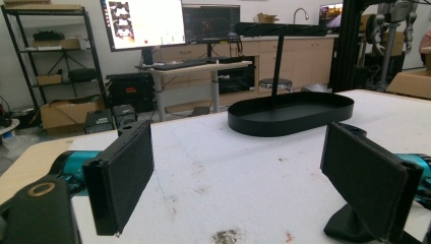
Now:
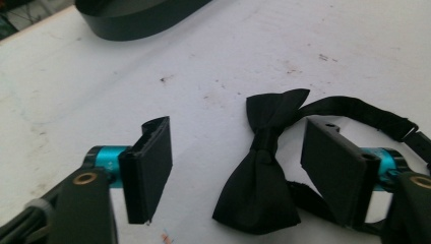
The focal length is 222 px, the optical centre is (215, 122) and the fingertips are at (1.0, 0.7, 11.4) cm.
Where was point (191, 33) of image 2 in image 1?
[298, 141]
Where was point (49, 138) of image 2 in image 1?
[205, 169]
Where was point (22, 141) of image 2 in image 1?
[188, 167]
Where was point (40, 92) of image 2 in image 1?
[197, 147]
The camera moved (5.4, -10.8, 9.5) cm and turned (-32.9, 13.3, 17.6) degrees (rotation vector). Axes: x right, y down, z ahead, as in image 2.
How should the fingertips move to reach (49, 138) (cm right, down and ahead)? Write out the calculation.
Match in image 1: (205, 169)
Lens distortion: small
Corrected for the turn = (205, 169) rotated by (32.9, -13.3, -17.6) degrees = (145, 48)
Shift in x = 145 - 49 = 96 px
Pixels from centre = 145 - 215 = -70 px
Depth = (focal length · move right - pixels from centre · move ahead) / shift = (222 · 5.4 - (-70) · 9.5) / 96 = (1198.8 - (-665)) / 96 = 1863.8 / 96 = 19.4 cm
Right of the camera ≈ -14.7 cm
Down from the camera ≈ 1.5 cm
From the fingertips = (right, down, depth) - fingertips = (-14.7, 1.5, 19.4) - (1.0, 0.7, 11.4) = (-15.7, 0.8, 8.0) cm
Between the fingers? no
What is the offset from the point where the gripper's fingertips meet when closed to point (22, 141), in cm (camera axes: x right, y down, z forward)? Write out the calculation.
Match in image 1: (188, 167)
Lens distortion: small
Corrected for the turn = (188, 167) rotated by (32.9, -13.3, -17.6) degrees = (126, 51)
Shift in x = 126 - 22 = 104 px
Pixels from centre = 126 - 215 = -89 px
Depth = (focal length · move right - pixels from centre · move ahead) / shift = (222 · 5.4 - (-89) · 9.5) / 104 = (1198.8 - (-845.5)) / 104 = 2044.3 / 104 = 19.7 cm
Right of the camera ≈ -17.4 cm
Down from the camera ≈ 1.8 cm
From the fingertips = (right, down, depth) - fingertips = (-17.4, 1.8, 19.7) - (1.0, 0.7, 11.4) = (-18.4, 1.1, 8.3) cm
Between the fingers? no
